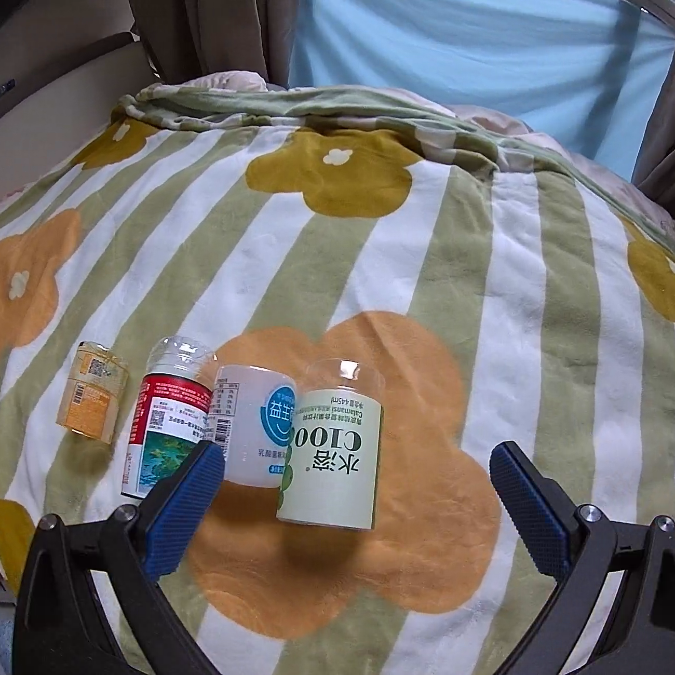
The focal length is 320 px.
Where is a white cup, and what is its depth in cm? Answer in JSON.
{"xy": [256, 426], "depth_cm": 19.2}
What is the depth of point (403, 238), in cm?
33.7
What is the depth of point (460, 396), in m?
0.251
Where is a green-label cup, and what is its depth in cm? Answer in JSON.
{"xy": [334, 447], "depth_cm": 17.9}
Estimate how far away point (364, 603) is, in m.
0.172
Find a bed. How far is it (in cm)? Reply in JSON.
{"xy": [536, 364], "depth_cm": 26.4}
